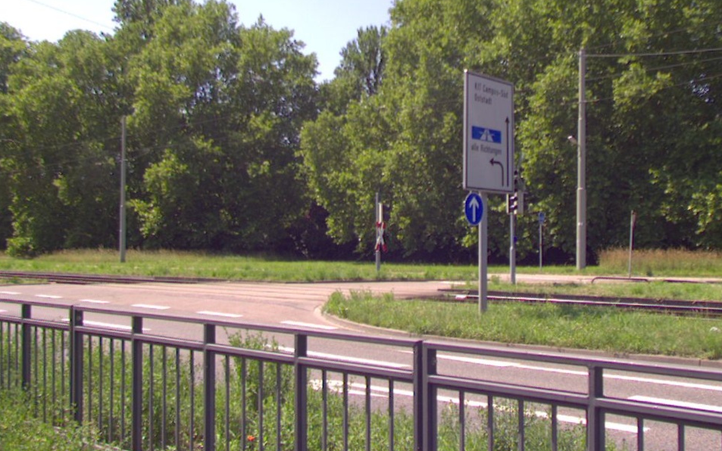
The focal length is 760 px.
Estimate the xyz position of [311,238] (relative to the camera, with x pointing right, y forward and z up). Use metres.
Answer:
(-4.51, 68.94, -1.16)

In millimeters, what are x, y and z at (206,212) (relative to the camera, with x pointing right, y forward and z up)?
(-13519, 66446, 1114)

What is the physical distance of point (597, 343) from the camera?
1125 cm

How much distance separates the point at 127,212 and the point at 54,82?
44.8 ft

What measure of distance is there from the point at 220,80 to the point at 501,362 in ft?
200

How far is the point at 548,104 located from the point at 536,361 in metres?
33.4

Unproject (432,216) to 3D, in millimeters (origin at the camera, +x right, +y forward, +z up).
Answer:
(4561, 48009, 604)

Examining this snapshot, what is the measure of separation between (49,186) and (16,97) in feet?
36.2

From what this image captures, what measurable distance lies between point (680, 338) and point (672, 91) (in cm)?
3469

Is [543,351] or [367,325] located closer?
[543,351]

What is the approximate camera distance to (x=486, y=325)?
12.9 meters

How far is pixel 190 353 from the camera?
10744 mm

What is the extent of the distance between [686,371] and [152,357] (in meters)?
7.15

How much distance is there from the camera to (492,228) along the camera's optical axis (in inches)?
1785

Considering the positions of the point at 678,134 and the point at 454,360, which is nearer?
the point at 454,360

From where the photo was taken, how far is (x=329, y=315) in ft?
53.6

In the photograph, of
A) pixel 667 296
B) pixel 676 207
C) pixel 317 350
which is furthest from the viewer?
pixel 676 207

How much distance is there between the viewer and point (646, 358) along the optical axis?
1054cm

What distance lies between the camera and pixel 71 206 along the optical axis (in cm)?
6857

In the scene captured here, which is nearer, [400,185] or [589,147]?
[589,147]

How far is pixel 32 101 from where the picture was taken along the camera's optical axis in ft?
215

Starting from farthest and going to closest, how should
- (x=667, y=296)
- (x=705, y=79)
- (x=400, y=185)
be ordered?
(x=400, y=185) → (x=705, y=79) → (x=667, y=296)

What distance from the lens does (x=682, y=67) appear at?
43.4m
